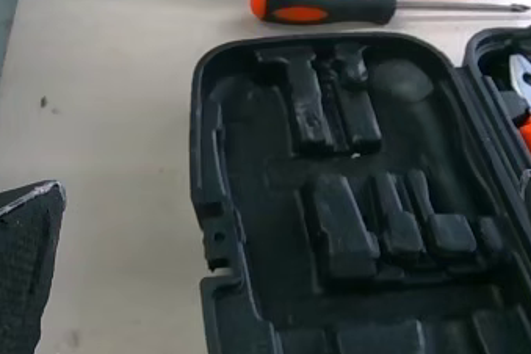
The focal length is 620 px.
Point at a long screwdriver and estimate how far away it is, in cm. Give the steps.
Position in the image: (292, 2)
Edges: (251, 3), (478, 3)
Apparent size = 478 − 251 = 227 px
Physical size ≈ 14.1 cm
Depth = focal length × physical size / apparent size = 620 × 14.1 / 227 = 38.5 cm
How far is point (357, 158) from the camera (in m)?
0.291
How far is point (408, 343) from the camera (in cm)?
22.9
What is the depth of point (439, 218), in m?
0.261
